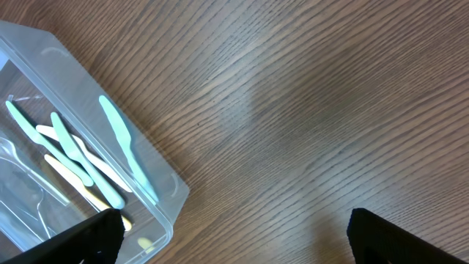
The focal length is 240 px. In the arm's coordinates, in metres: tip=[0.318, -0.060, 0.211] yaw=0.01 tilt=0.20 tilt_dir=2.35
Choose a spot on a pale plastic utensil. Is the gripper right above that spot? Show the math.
Pale plastic utensil: at (46, 130)
Spot straight below the gripper: (256, 110)
Gap right in the picture ≈ -0.314 m
Gap up in the picture ≈ -0.043 m
Picture right, in the arm's axes = (cos(yaw), sin(yaw)) = (cos(0.01), sin(0.01)) = (1.000, 0.010)
Picture up, in the arm's axes = (-sin(yaw), cos(yaw)) = (-0.010, 1.000)
Move = gap right × picture right + gap up × picture up = -0.314 × (1.000, 0.010) + (-0.043) × (-0.010, 1.000) = (-0.314, -0.046) m
Target = tip + move = (0.318, -0.060) + (-0.314, -0.046) = (0.004, -0.106) m
Length of the move = √((-0.314)² + (-0.046)²) = 0.317 m
Lined up (within 0.02 m)? 0.317 ≥ 0.02, so no
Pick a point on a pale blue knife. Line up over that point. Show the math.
Pale blue knife: at (74, 152)
Spot straight below the gripper: (256, 110)
Gap right in the picture ≈ -0.270 m
Gap up in the picture ≈ -0.073 m
Picture right, in the arm's axes = (cos(yaw), sin(yaw)) = (cos(0.01), sin(0.01)) = (1.000, 0.010)
Picture up, in the arm's axes = (-sin(yaw), cos(yaw)) = (-0.010, 1.000)
Move = gap right × picture right + gap up × picture up = -0.270 × (1.000, 0.010) + (-0.073) × (-0.010, 1.000) = (-0.269, -0.076) m
Target = tip + move = (0.318, -0.060) + (-0.269, -0.076) = (0.049, -0.136) m
Length of the move = √((-0.269)² + (-0.076)²) = 0.280 m
Lined up before the move (within 0.02 m)? 0.280 ≥ 0.02, so no
